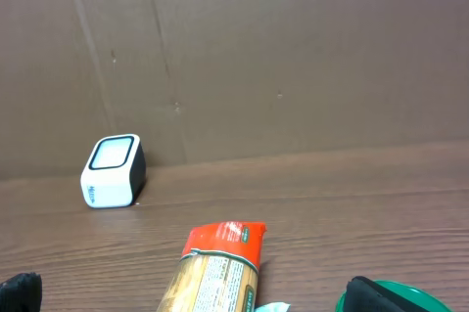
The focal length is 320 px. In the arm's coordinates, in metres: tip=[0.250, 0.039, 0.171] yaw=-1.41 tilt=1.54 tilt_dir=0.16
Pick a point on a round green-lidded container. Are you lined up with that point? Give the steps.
Round green-lidded container: at (433, 301)
Going straight down, the gripper lands: below the image
Gap right in the image ~ 0.125 m
Gap up in the image ~ 0.062 m
Image right, in the arm's axes = (cos(yaw), sin(yaw)) = (cos(-1.41), sin(-1.41)) = (0.160, -0.987)
Image up, in the arm's axes = (-sin(yaw), cos(yaw)) = (0.987, 0.160)
Move = gap right * image right + gap up * image up = 0.125 * (0.160, -0.987) + 0.062 * (0.987, 0.160) = (0.081, -0.113) m
Goal = tip + move = (0.250, 0.039) + (0.081, -0.113) = (0.331, -0.074) m
Distance to move = sqrt(0.081**2 + (-0.113)**2) = 0.139 m
Lined up (within 0.02 m)? 0.139 >= 0.02, so no
